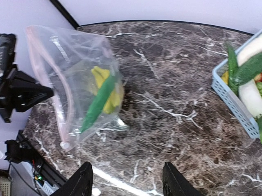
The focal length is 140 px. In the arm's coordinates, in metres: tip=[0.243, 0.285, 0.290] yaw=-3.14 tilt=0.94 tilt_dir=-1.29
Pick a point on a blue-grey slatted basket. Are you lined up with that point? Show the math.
Blue-grey slatted basket: at (231, 96)
Going straight down, the gripper lands at: (166, 161)
Gap right in the picture ≈ 0.171 m
Gap up in the picture ≈ 0.117 m
Picture right, in the arm's axes = (cos(yaw), sin(yaw)) = (cos(-3.14), sin(-3.14)) = (-1.000, -0.002)
Picture up, in the arm's axes = (-sin(yaw), cos(yaw)) = (0.002, -1.000)
Move = gap right × picture right + gap up × picture up = 0.171 × (-1.000, -0.002) + 0.117 × (0.002, -1.000) = (-0.171, -0.117) m
Target = tip + move = (0.243, 0.285) + (-0.171, -0.117) = (0.072, 0.168) m
Length of the move = √((-0.171)² + (-0.117)²) = 0.207 m
Lined up (within 0.02 m)? 0.207 ≥ 0.02, so no
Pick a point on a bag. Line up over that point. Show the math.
Bag: at (73, 81)
Going straight down, the gripper lands at: (166, 161)
Gap right in the picture ≈ -0.102 m
Gap up in the picture ≈ 0.118 m
Picture right, in the arm's axes = (cos(yaw), sin(yaw)) = (cos(-3.14), sin(-3.14)) = (-1.000, -0.002)
Picture up, in the arm's axes = (-sin(yaw), cos(yaw)) = (0.002, -1.000)
Move = gap right × picture right + gap up × picture up = -0.102 × (-1.000, -0.002) + 0.118 × (0.002, -1.000) = (0.102, -0.118) m
Target = tip + move = (0.243, 0.285) + (0.102, -0.118) = (0.345, 0.167) m
Length of the move = √(0.102² + (-0.118)²) = 0.156 m
Already lined up (within 0.02 m)? 0.156 ≥ 0.02, so no
